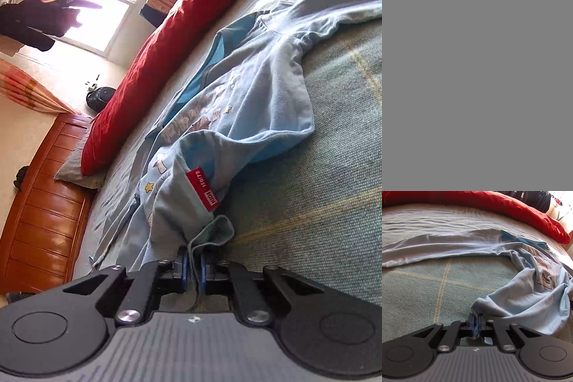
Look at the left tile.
The camera's distance to the wooden headboard at (43, 211) comes out to 1182 mm.
The actual distance between pixel (237, 65) and the wooden headboard at (43, 211) is close to 1413 mm.
Between the grey pillow at (78, 172) and the red label at (201, 188), the nearer to the camera turns out to be the red label.
For pixel (14, 250) versus pixel (237, 65), closer to the camera is pixel (237, 65).
Depth-wise, pixel (67, 124) exceeds pixel (207, 32) by 1030 mm.
Comparing how far pixel (60, 176) and pixel (242, 220) are from the camera, the farther is pixel (60, 176).
Relative to the camera, pixel (159, 21) sits at a depth of 1386 mm.
The straight-line distance between the red label at (201, 188) and pixel (159, 21) is 1891 mm.
